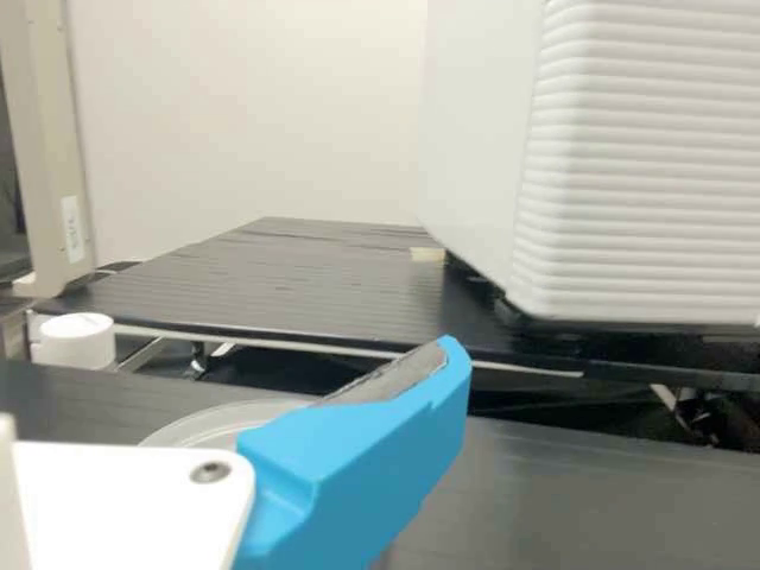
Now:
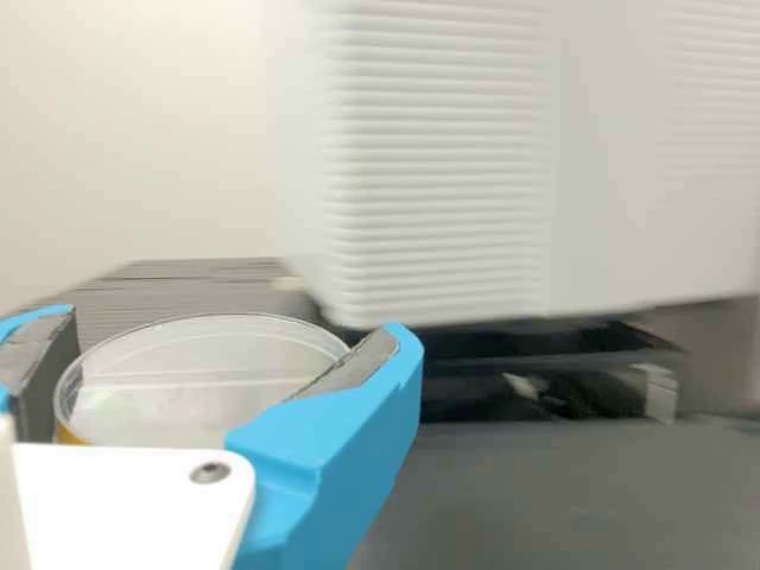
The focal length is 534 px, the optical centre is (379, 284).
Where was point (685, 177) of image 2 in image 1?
out of view
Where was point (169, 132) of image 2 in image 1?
[307, 91]
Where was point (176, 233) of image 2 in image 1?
[303, 193]
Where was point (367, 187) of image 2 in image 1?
[579, 155]
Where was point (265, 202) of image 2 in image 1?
[393, 169]
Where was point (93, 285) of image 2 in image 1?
[231, 237]
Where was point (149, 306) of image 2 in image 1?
[287, 264]
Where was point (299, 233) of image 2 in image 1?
[456, 203]
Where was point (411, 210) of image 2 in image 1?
[626, 187]
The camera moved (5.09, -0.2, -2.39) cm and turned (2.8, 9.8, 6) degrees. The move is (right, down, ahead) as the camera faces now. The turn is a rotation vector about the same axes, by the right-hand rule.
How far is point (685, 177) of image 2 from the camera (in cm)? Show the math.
Match in image 1: out of view, so can't triangulate
Depth by eye ≈ 33.5 cm
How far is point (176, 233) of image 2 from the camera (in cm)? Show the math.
Match in image 1: (303, 193)
Lens distortion: small
Corrected for the turn = (303, 193) rotated by (-2.8, -9.8, -6) degrees = (199, 230)
Disparity in x = 199 - 176 = 23 px
Pixels from centre = 199 - 379 = -180 px
Depth = (focal length × move right - pixels from centre × move ahead) / disparity = (534 × 5.09 - (-180) × (-2.39)) / 23 = (2718.06 - 430.2) / 23 = 2287.86 / 23 = 99.5 cm
